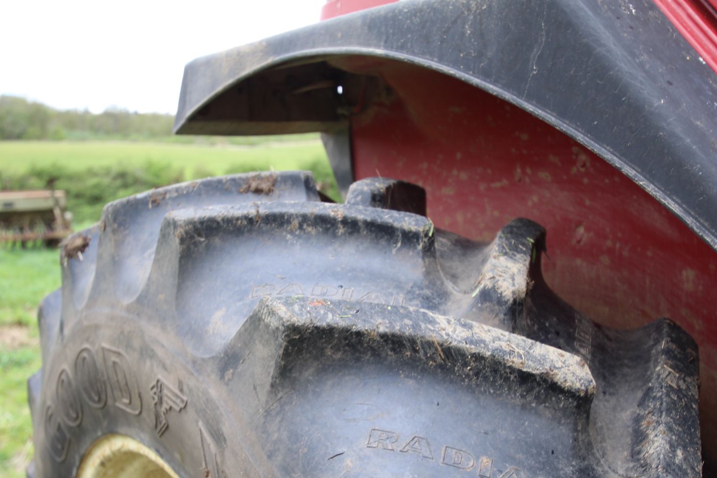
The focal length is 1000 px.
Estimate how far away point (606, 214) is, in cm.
81.9
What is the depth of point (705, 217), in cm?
52.7
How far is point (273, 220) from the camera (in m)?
0.77
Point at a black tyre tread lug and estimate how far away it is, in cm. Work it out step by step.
Position in the image: (396, 342)
Opposite edges: (239, 333), (585, 362)
Span in the image = sqrt((585 - 239)^2 + (362 - 333)^2) = 347 px
Physical span ≈ 22.0 cm
Distance = focal length * physical span / span in the image = 1000 * 22.0 / 347 = 63.4 cm
